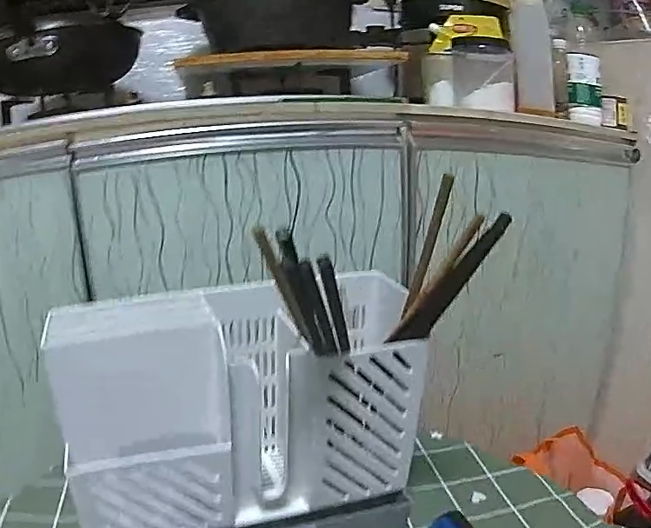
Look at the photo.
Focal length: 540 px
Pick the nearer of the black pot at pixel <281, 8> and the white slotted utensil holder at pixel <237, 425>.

It looks like the white slotted utensil holder is nearer.

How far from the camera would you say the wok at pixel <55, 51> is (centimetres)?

That's 75.8cm.

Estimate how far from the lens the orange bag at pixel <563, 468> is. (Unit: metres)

Depth: 0.781m.

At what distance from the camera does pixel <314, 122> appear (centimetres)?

Depth: 70.2cm.

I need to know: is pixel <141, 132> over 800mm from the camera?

no

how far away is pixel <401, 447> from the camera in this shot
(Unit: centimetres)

Looks like 36.1cm.

